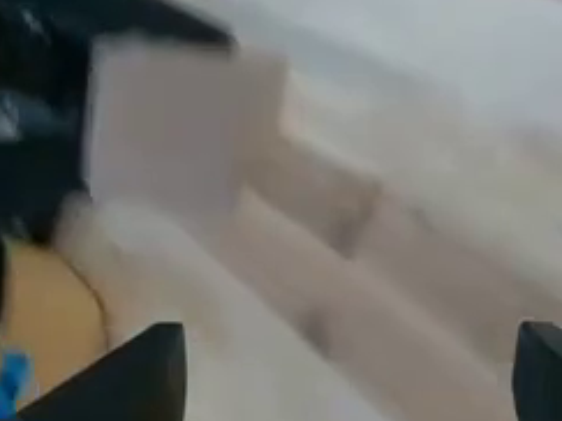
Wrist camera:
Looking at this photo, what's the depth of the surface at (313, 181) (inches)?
Roughly 14.2 inches
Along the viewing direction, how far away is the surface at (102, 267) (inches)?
Roughly 20.1 inches
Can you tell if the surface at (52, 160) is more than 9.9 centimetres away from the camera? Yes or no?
Yes
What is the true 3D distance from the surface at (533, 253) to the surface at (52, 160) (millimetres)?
Roughly 169 millimetres
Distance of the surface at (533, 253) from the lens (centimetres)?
Roughly 26.8 centimetres
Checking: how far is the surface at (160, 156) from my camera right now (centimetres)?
Roughly 17.8 centimetres
